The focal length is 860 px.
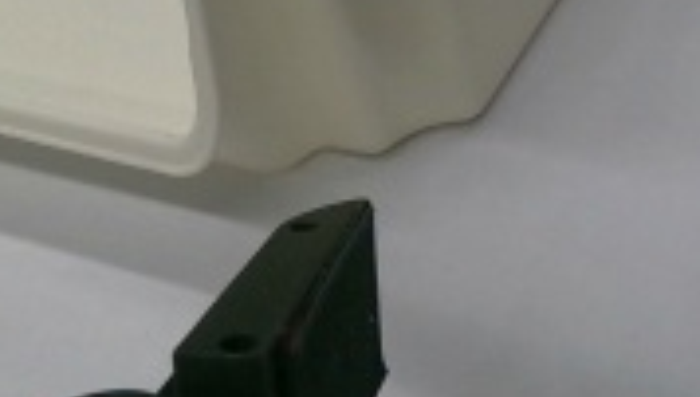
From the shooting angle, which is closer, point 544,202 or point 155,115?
point 544,202

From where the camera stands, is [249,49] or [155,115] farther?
[155,115]

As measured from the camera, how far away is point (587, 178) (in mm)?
161

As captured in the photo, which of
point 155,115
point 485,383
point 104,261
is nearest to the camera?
point 485,383

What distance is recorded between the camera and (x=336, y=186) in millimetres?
179

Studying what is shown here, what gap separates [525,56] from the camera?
192 mm

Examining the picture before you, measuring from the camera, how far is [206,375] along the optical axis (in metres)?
0.072

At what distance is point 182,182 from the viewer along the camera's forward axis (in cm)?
19.2

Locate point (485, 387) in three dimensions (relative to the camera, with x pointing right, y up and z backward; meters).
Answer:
(0.022, -0.031, -0.136)

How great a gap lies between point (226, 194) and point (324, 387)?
110 millimetres

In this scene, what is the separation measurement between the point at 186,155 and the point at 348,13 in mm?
37

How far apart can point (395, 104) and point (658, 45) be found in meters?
0.063

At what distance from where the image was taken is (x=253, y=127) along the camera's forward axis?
0.533ft

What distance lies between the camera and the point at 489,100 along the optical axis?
7.26 inches

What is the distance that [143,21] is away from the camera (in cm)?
24.5

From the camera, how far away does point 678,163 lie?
0.517ft

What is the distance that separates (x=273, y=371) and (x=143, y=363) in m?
0.096

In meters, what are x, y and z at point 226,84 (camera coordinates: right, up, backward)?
(-0.019, 0.019, -0.148)

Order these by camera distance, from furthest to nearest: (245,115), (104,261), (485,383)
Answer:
(104,261) → (245,115) → (485,383)

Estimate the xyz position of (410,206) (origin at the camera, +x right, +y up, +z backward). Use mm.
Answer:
(12, -2, -169)

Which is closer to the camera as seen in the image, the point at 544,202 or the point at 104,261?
the point at 544,202

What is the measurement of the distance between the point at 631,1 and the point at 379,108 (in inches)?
2.86
